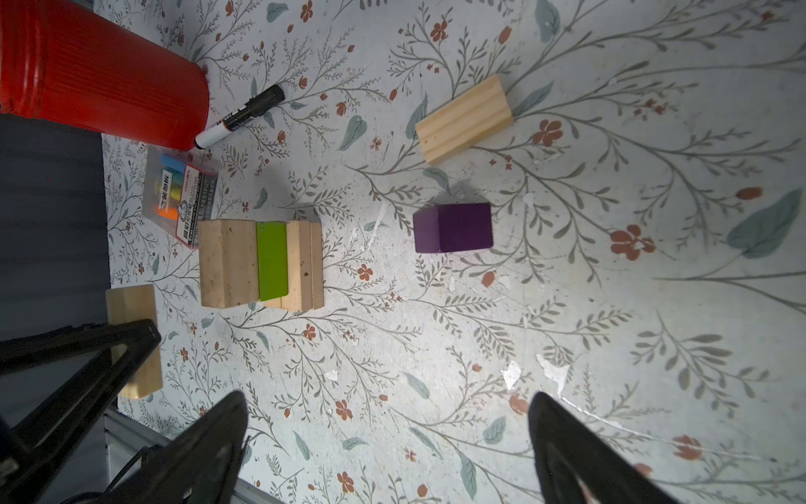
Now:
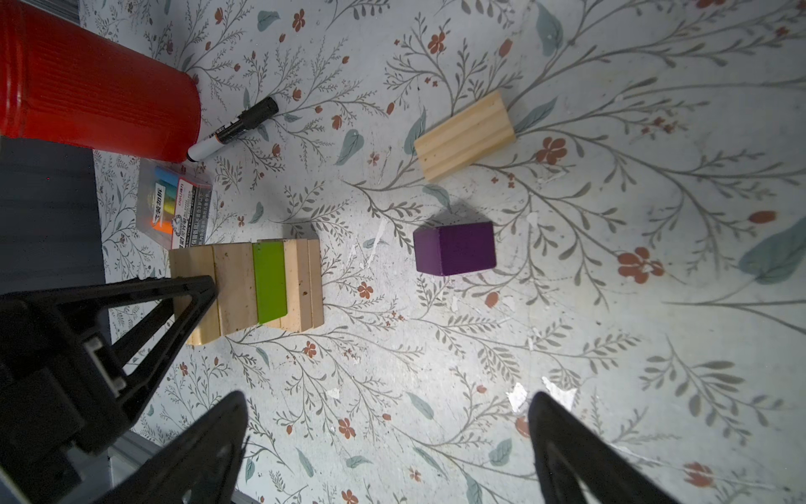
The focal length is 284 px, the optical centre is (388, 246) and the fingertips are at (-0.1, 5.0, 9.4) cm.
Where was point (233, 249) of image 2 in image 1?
[237, 225]
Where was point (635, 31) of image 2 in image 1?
[628, 17]
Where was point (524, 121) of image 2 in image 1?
[522, 105]
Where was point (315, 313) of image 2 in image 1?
[315, 295]
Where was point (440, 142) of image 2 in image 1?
[440, 125]
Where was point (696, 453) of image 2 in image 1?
[685, 426]
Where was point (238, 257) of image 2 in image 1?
[242, 233]
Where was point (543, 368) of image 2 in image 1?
[537, 346]
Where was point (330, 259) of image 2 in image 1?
[331, 243]
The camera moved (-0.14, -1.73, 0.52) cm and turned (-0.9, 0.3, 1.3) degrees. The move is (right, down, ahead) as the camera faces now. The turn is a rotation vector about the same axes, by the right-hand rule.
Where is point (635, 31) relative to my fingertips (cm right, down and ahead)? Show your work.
Same point in image 1: (628, 17)
Lens distortion: small
Corrected for the turn = (628, 17) rotated by (0.9, -0.3, -1.3) degrees = (623, 5)
Parallax in y = 5 - 31 = -26 px
Pixels from centre = 5 - 246 = -241 px
Depth = (focal length * move down - pixels from centre * move ahead) / parallax = (284 * (-1.73) - (-241) * 0.52) / (-26) = (-491.32 - (-125.32)) / (-26) = -366 / (-26) = 14.1 cm
Right of the camera: about 12.4 cm
Down from the camera: about -10.0 cm
Offset = (right, down, depth) - fingertips = (12.4, -10.0, 14.1) - (-0.1, 5.0, 9.4) = (12.5, -15.0, 4.7) cm
Would the fingertips close on that exact spot? no
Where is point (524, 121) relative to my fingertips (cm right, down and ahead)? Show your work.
Same point in image 1: (522, 105)
Lens distortion: small
Corrected for the turn = (522, 105) rotated by (0.9, -0.3, -1.3) degrees = (518, 97)
Parallax in y = 97 - 121 = -24 px
Pixels from centre = 97 - 246 = -149 px
Depth = (focal length * move down - pixels from centre * move ahead) / parallax = (284 * (-1.73) - (-149) * 0.52) / (-24) = (-491.32 - (-77.48)) / (-24) = -413.84 / (-24) = 17.2 cm
Right of the camera: about 8.3 cm
Down from the camera: about -7.1 cm
Offset = (right, down, depth) - fingertips = (8.3, -7.1, 17.2) - (-0.1, 5.0, 9.4) = (8.4, -12.1, 7.8) cm
Would the fingertips close on that exact spot? no
